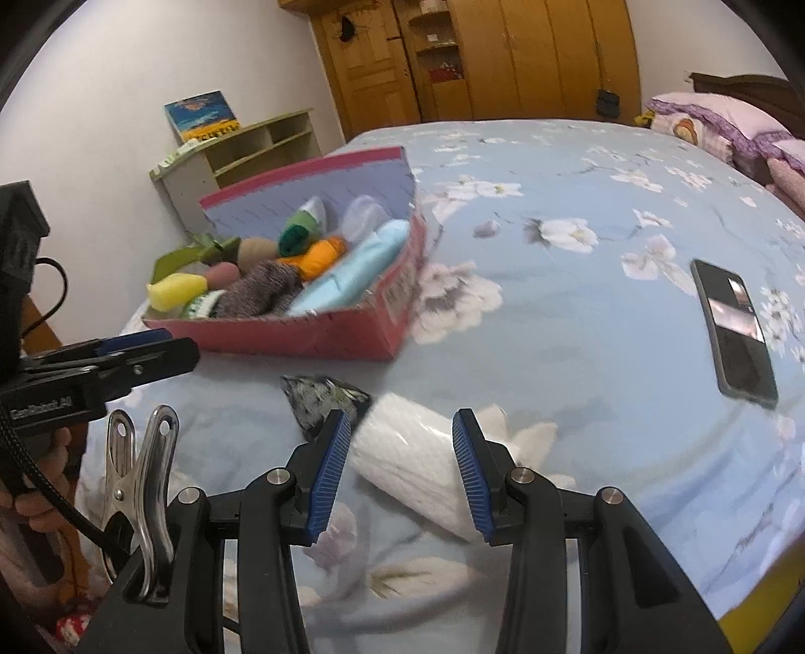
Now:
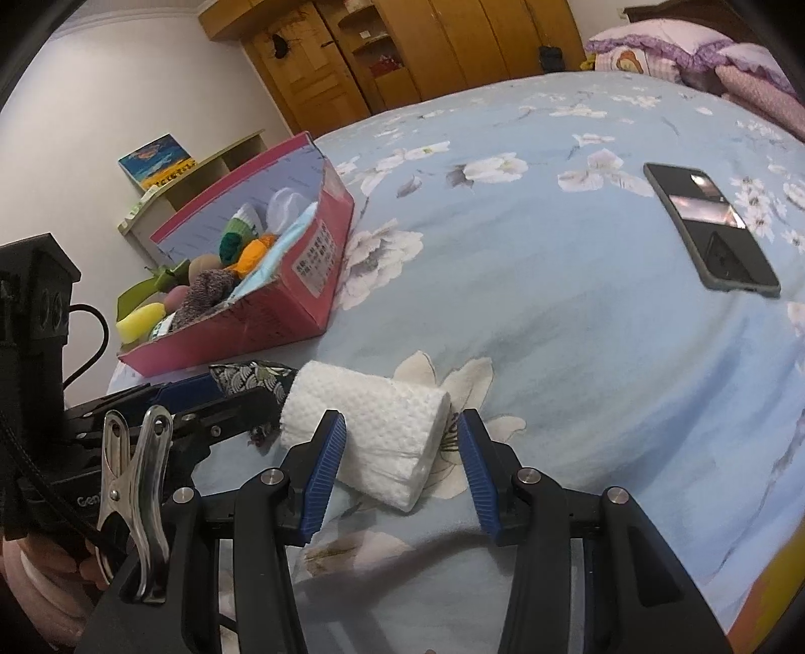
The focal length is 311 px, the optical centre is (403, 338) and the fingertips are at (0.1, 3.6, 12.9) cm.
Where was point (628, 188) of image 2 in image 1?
[677, 283]
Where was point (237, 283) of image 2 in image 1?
[300, 282]
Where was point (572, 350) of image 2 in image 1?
[617, 429]
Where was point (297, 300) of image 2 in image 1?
[380, 326]
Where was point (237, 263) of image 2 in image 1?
[301, 260]
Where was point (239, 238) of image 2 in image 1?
[305, 233]
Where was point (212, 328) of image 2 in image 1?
[277, 329]
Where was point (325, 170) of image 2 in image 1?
[415, 192]
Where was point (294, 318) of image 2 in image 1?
[369, 341]
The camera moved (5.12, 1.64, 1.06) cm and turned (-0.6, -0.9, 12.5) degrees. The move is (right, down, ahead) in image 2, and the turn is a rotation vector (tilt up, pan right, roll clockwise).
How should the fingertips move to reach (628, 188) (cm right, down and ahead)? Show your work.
In image 1: (677, 283)
Lens distortion: too large to triangulate
Depth: about 17.6 cm
Right of the camera: about 17.9 cm
Down from the camera: about -11.8 cm
From the fingertips = (right, down, depth) - fingertips = (17.9, -11.8, 17.6) - (0.1, 3.6, 12.9) = (17.8, -15.4, 4.7) cm
Would closing now pinch that exact spot? no
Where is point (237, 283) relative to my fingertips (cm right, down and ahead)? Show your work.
In image 1: (300, 282)
Lens distortion: too large to triangulate
Depth: about 23.5 cm
Right of the camera: about -14.2 cm
Down from the camera: about -4.7 cm
From the fingertips = (right, down, depth) - fingertips = (-14.2, -4.7, 23.5) - (0.1, 3.6, 12.9) = (-14.3, -8.3, 10.6) cm
Would closing now pinch that exact spot? no
